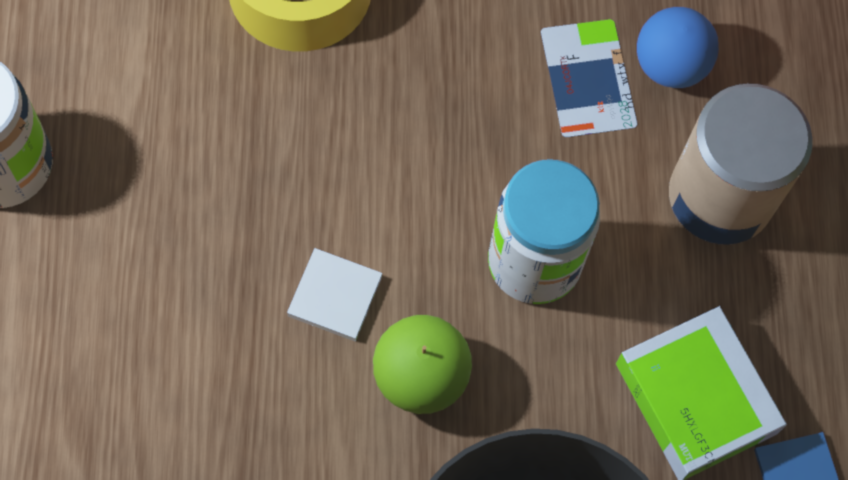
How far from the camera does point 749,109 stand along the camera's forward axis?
40.52 inches

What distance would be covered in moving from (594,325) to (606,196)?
9.4 centimetres

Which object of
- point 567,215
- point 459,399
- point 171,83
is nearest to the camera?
point 567,215

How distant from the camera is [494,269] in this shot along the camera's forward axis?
3.547 feet

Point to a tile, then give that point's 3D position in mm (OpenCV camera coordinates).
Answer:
[334,294], at (-60, 37, 1085)

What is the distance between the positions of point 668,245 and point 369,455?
252 mm

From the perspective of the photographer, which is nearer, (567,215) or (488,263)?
(567,215)

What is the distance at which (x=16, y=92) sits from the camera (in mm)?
1018

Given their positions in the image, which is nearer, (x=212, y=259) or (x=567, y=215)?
(x=567, y=215)

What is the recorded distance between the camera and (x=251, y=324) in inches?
42.72

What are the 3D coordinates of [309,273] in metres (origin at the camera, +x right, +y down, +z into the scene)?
(-0.077, 0.023, 1.089)

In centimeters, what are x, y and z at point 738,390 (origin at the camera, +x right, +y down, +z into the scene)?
(20.4, 9.8, 105.0)

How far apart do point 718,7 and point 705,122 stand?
7.19 inches

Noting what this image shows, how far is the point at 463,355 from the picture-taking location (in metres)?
1.033

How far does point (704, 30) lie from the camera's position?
1.111 m

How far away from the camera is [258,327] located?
1085mm

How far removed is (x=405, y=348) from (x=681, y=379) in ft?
0.600

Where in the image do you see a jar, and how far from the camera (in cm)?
(543,231), 99.4 cm

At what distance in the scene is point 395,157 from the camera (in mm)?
1129
